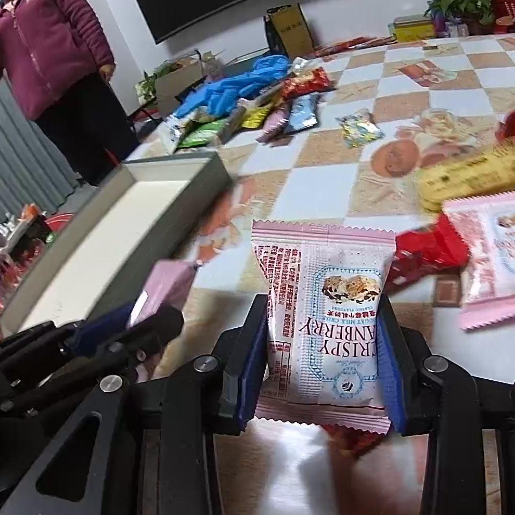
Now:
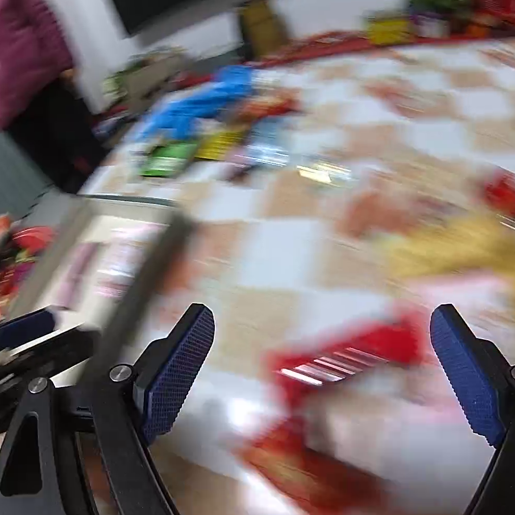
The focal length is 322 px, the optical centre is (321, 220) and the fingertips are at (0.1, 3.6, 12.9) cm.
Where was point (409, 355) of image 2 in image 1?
[441, 264]
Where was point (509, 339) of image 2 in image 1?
out of view
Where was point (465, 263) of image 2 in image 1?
[491, 187]
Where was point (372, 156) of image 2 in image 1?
[401, 117]
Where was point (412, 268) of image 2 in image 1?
[440, 193]
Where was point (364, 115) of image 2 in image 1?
[393, 88]
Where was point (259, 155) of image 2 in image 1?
[295, 121]
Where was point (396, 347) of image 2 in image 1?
[428, 258]
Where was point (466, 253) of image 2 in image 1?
[491, 176]
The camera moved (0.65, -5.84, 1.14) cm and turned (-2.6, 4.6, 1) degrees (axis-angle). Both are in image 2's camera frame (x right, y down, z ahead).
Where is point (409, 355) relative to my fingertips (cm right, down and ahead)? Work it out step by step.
Same point in image 1: (441, 264)
Lens distortion: too large to triangulate
Depth by eye ~ 15.0 cm
Right of the camera ~ 4.5 cm
Down from the camera ~ 6.9 cm
From the fingertips = (right, down, depth) - fingertips = (4.5, 6.9, 15.0) - (0.1, 3.6, 12.9) = (4.4, 3.3, 2.1) cm
Would the fingertips close on that exact spot? no
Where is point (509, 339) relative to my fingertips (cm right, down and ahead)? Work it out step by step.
Same point in image 1: out of view, so can't triangulate
Depth by eye ~ 13.7 cm
Right of the camera ~ 9.6 cm
Down from the camera ~ 6.1 cm
From the fingertips = (right, down, depth) - fingertips = (9.6, 6.1, 13.7) - (0.1, 3.6, 12.9) = (9.5, 2.5, 0.8) cm
Would the fingertips close on that exact spot? no
